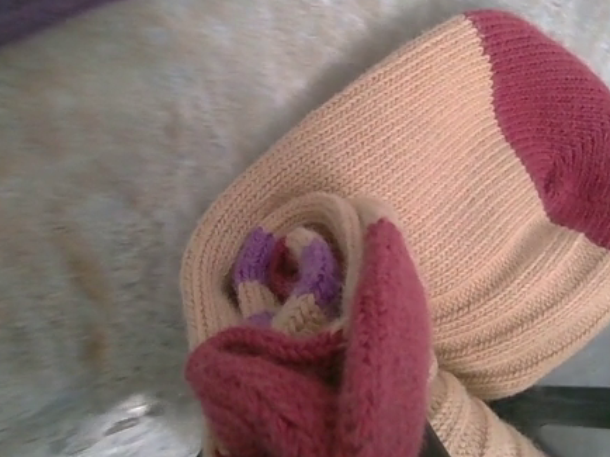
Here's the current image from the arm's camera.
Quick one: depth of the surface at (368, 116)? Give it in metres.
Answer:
about 0.108m
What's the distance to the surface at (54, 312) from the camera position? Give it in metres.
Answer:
about 0.093m
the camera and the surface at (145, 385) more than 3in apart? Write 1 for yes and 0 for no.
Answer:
1
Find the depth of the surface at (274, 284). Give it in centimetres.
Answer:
about 9.6cm
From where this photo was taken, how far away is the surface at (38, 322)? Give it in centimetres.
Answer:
about 9.2cm
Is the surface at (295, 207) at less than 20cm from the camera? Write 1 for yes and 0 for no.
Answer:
1
